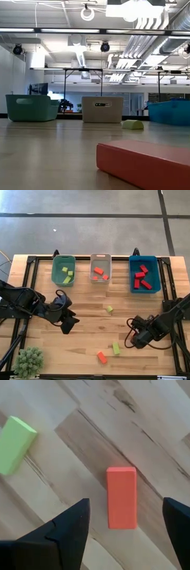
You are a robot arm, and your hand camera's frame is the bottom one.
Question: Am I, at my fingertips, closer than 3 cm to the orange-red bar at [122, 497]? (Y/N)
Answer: N

